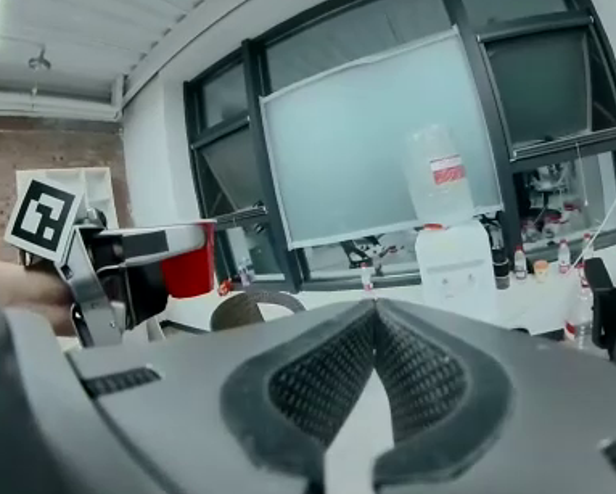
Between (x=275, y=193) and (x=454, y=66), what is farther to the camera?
(x=275, y=193)

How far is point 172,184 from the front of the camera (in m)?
2.271

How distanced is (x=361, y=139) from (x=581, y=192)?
1.767m

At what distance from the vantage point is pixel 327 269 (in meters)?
2.161

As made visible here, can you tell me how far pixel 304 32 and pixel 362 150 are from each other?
3.848 ft

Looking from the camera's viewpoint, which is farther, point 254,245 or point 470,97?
point 254,245

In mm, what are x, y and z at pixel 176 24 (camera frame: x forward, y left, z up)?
(1668, 1408, 1911)

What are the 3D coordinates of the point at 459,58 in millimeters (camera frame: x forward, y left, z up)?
(1017, -904, 1157)

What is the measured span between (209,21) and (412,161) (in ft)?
6.764

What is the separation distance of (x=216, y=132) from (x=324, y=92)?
1.129 m

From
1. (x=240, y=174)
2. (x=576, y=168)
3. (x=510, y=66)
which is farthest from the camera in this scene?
(x=240, y=174)

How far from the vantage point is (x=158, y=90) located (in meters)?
2.139

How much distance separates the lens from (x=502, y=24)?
0.727 meters

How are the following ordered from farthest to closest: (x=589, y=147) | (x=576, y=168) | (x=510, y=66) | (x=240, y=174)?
(x=240, y=174) > (x=576, y=168) > (x=510, y=66) > (x=589, y=147)

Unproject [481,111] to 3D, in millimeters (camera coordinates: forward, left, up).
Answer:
(1063, -1032, 788)

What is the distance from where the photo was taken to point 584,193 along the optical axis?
1.047 meters

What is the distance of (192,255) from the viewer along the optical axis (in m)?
0.269

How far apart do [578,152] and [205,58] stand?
3140mm

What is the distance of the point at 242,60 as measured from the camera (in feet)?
6.254

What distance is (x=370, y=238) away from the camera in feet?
6.182

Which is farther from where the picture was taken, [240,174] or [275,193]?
[240,174]

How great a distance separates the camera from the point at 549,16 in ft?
1.762

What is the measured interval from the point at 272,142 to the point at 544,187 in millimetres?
2195
